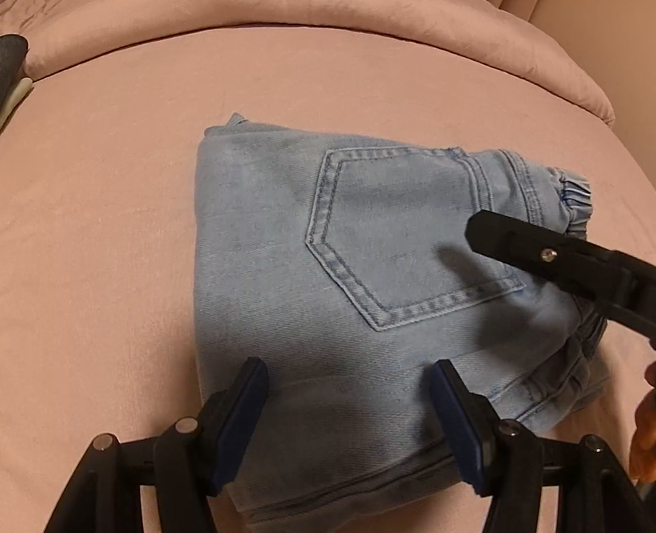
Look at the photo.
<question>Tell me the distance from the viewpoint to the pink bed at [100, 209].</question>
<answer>around 15.7 centimeters</answer>
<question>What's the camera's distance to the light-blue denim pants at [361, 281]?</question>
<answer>around 13.3 centimeters</answer>
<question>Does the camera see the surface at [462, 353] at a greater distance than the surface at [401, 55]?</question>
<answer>no</answer>
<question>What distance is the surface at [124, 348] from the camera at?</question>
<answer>around 12.4 centimeters</answer>
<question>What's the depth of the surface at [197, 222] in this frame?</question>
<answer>around 14.9 centimeters</answer>
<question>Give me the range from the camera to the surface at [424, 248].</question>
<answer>around 14.1 centimeters</answer>
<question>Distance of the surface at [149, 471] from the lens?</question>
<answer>around 6.0 centimeters</answer>
